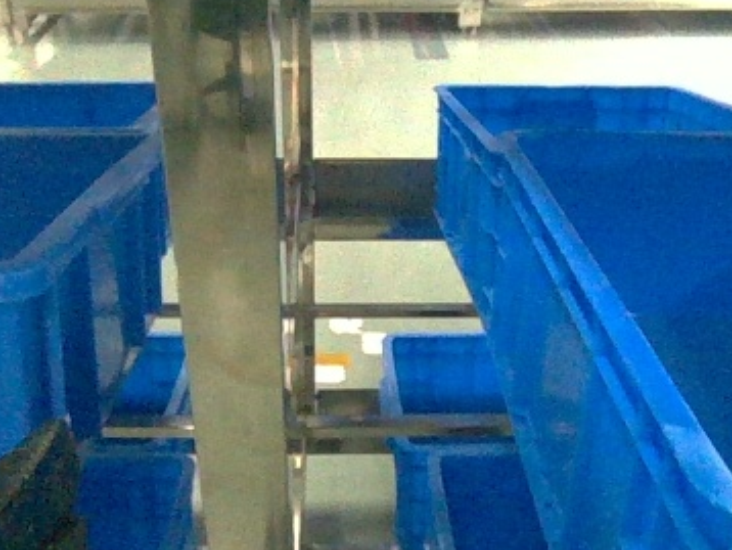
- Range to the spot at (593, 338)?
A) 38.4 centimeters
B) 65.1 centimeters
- A) 38.4 centimeters
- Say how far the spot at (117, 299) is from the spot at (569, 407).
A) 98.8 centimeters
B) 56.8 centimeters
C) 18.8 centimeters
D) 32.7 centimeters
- D) 32.7 centimeters
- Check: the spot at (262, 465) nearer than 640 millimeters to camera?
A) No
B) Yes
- B) Yes
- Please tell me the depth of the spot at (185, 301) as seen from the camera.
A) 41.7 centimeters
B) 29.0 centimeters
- B) 29.0 centimeters
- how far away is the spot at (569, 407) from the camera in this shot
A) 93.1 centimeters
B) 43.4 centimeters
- B) 43.4 centimeters
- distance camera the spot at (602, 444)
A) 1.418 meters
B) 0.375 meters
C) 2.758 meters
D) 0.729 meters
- B) 0.375 meters
